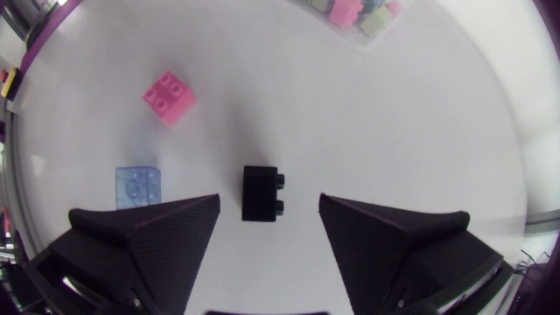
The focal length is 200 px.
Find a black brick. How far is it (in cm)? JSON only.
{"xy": [261, 193], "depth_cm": 10.9}
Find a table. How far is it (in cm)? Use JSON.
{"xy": [420, 114], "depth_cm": 16.6}
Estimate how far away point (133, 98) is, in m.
0.149
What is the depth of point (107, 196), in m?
0.127
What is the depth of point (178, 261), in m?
0.063
